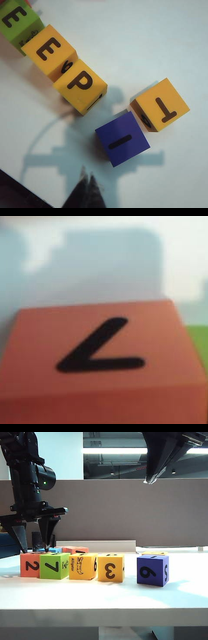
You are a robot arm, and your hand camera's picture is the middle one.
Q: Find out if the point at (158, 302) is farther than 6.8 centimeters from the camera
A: Yes
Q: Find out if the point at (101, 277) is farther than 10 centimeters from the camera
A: Yes
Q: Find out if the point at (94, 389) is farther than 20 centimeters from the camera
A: No
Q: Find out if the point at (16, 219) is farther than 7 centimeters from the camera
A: Yes
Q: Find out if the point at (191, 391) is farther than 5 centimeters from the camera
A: Yes
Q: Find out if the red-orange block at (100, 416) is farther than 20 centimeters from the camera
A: No
